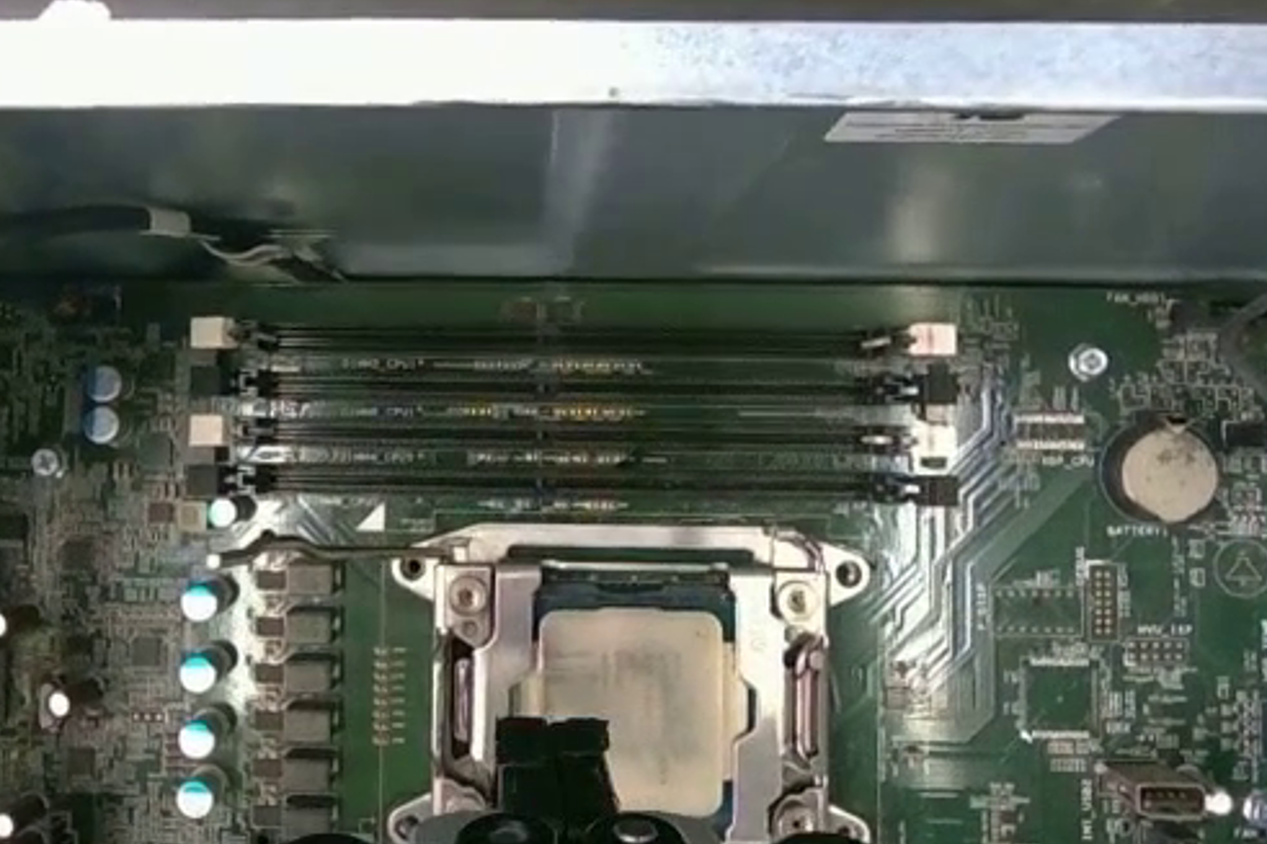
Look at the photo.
**Question:** How wide does the coin battery at (1159,471) measure? Give it in meters.
**Answer:** 0.023 meters

**Question:** Give me the direct distance from the cpu cover at (798,703) to the green board at (1012,594). Give it in meters.
**Answer:** 0.053 meters

